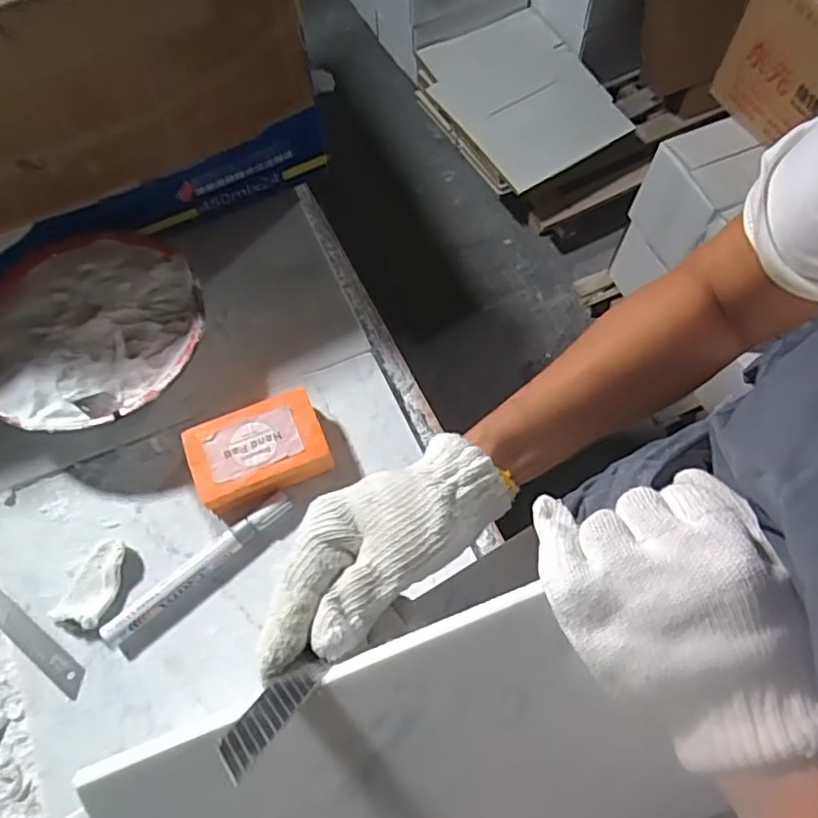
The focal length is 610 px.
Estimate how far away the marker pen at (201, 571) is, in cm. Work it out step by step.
Opposite edges: (103, 642), (287, 498)
Real size parallel to the image plane ≈ 15.8 cm
Size in the image = sqrt((287 - 103)^2 + (642 - 498)^2) = 234 px
Depth = focal length * real size / size in the image = 610 * 15.8 / 234 = 41.2 cm
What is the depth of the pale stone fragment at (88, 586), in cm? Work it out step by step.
Opposite edges: (124, 543), (67, 629)
Real size parallel to the image plane ≈ 7.0 cm
Size in the image = sqrt((124 - 67)^2 + (629 - 543)^2) = 103 px
Depth = focal length * real size / size in the image = 610 * 7.0 / 103 = 41.5 cm
